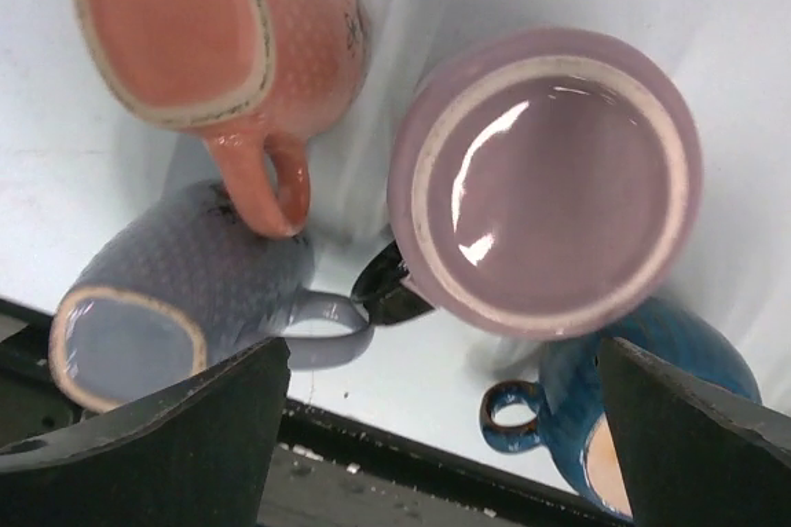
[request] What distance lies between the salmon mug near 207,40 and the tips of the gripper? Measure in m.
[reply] 0.095 metres
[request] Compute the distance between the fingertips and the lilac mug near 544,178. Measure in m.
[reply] 0.054 metres
